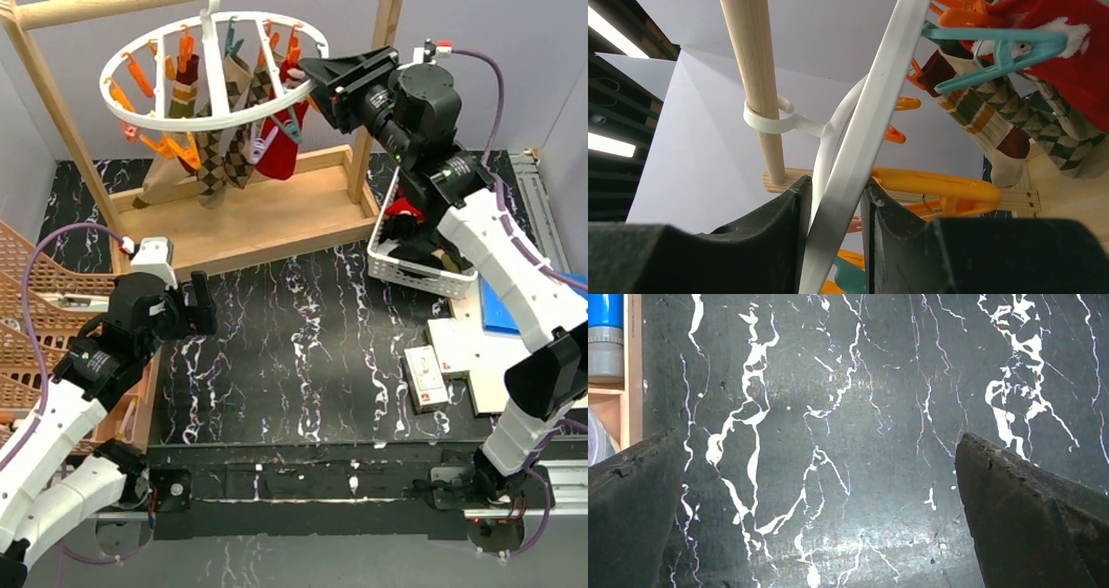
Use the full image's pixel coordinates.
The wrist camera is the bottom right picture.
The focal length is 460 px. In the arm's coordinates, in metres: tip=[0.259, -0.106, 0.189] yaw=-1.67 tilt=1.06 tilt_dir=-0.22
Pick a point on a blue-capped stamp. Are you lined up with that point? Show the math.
Blue-capped stamp: at (601, 328)
Spot straight below the gripper: (772, 453)
Offset right in the image ≈ -0.108 m
Offset up in the image ≈ 0.074 m
Image right, in the arm's axes = (cos(yaw), sin(yaw)) = (cos(-1.67), sin(-1.67)) = (-0.099, -0.995)
Image up, in the arm's axes = (-sin(yaw), cos(yaw)) = (0.995, -0.099)
Move = offset right × image right + offset up × image up = -0.108 × (-0.099, -0.995) + 0.074 × (0.995, -0.099) = (0.084, 0.100) m
Target = tip + move = (0.259, -0.106) + (0.084, 0.100) = (0.343, -0.006) m
Distance to move = √(0.084² + 0.100²) = 0.131 m
Lined up (within 0.02 m)? 0.131 ≥ 0.02, so no
